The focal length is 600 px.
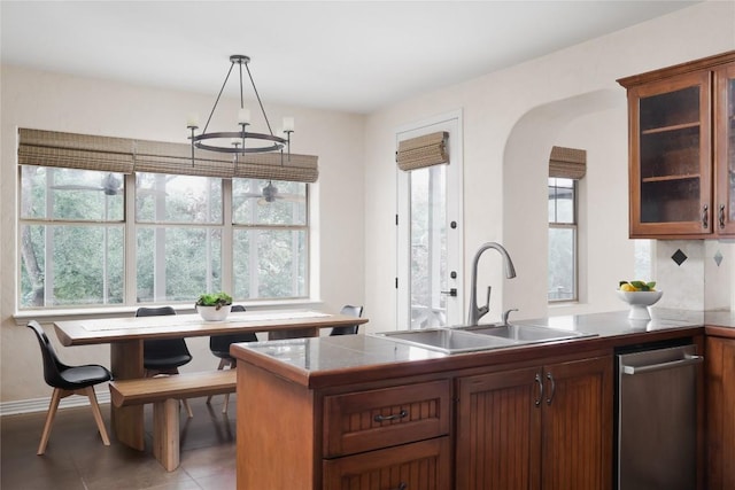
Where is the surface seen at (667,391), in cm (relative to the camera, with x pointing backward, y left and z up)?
(-273, -138, -67)

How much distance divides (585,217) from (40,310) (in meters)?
5.41

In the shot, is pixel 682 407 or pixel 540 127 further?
pixel 540 127

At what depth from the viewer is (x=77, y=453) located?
3.79 m

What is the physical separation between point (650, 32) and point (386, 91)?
7.79ft

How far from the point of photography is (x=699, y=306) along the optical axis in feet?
11.4

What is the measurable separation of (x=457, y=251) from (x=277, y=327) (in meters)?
1.74

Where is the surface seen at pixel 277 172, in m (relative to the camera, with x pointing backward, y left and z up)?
(-5.91, 0.89, 0.72)

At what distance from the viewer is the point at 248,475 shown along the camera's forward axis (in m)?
2.17

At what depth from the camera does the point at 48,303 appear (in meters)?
5.03

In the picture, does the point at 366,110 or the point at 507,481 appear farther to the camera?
the point at 366,110

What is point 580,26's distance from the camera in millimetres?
3820

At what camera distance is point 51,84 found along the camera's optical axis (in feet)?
16.0

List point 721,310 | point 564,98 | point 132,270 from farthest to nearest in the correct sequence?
point 132,270
point 564,98
point 721,310

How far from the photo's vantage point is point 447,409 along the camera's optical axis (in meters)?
2.00

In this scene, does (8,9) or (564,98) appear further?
(564,98)

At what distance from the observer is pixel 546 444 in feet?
7.52

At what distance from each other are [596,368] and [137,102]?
174 inches

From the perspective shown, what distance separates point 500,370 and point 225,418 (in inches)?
119

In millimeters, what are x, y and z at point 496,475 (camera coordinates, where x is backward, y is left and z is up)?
(-2125, -461, -824)

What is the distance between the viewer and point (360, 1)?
3.46 meters

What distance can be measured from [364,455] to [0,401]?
4.12 m

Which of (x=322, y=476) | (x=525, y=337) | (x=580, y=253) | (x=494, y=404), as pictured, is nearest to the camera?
(x=322, y=476)
